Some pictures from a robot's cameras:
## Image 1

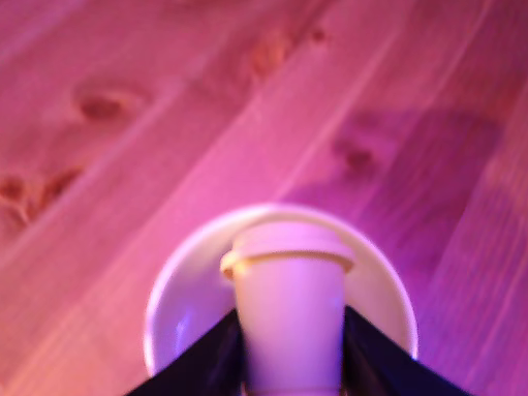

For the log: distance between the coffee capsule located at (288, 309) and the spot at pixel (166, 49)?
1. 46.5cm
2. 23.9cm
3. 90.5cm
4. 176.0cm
2.
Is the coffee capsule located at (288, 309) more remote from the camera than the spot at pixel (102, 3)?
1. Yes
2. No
2.
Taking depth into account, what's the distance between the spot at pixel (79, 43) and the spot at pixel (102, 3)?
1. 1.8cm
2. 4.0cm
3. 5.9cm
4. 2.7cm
2.
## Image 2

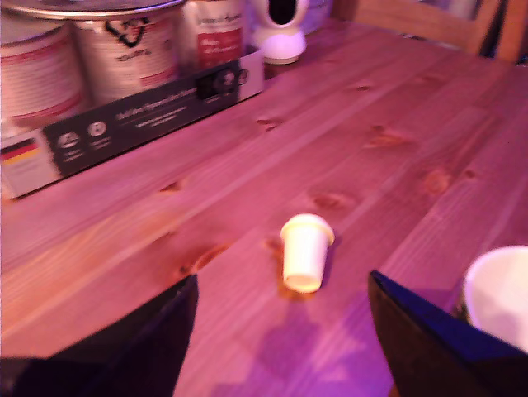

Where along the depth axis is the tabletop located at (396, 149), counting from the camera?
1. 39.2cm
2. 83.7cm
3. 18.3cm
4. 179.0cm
1.
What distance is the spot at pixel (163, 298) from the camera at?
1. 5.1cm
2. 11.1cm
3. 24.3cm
2.
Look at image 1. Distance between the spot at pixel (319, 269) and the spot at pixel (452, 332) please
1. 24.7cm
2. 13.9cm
2.
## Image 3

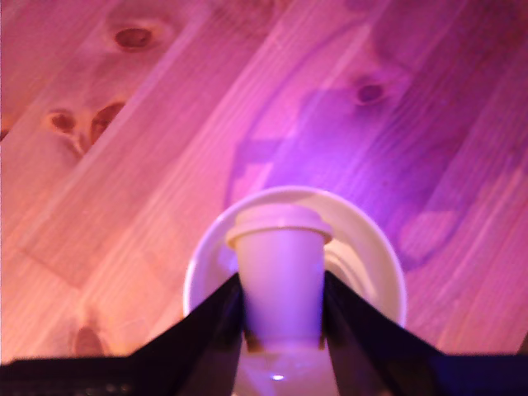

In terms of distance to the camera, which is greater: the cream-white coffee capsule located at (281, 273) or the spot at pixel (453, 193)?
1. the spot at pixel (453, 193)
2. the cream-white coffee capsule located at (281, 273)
1.
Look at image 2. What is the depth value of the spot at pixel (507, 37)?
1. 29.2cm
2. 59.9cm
2.
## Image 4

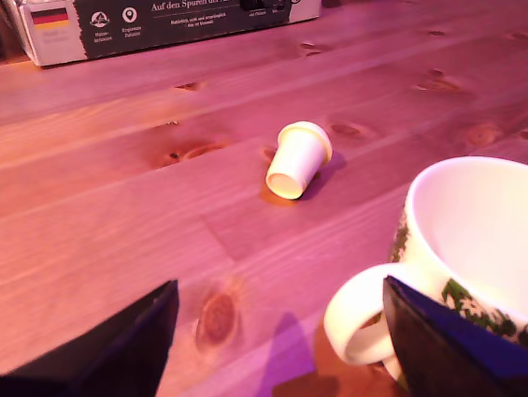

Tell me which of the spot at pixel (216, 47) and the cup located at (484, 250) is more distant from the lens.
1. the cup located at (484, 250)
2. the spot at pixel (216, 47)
2.
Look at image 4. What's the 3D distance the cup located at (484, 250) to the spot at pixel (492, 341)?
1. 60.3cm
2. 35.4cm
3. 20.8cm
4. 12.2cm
4.
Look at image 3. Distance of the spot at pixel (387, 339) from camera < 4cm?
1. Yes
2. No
2.
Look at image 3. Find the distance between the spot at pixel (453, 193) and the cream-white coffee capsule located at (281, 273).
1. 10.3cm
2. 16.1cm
2.
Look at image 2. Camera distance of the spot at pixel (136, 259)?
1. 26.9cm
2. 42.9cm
1.
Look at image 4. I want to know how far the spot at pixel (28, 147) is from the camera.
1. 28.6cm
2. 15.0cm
1.
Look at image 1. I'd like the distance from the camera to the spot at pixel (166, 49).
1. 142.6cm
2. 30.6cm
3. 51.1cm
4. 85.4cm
2.
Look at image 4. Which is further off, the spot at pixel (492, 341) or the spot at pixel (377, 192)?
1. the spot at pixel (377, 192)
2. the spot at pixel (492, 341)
1.
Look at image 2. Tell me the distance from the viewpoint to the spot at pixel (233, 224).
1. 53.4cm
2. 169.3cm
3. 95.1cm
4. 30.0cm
4.
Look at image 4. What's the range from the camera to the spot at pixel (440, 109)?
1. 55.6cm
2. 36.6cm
2.
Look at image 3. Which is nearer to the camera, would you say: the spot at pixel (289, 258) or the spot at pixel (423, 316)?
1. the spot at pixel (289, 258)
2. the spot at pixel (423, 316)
1.
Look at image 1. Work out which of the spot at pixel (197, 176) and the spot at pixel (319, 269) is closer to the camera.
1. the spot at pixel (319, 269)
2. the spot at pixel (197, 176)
1.
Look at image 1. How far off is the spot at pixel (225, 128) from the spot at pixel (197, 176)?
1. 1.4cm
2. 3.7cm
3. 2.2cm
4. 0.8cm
2.
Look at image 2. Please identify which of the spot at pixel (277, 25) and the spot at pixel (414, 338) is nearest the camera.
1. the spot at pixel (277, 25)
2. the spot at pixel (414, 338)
2.
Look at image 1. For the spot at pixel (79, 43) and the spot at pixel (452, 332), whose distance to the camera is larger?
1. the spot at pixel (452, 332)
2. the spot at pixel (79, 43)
2.
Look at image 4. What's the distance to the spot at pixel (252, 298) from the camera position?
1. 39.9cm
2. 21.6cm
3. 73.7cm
2.
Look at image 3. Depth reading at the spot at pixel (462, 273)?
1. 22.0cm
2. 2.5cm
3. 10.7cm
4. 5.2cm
1.
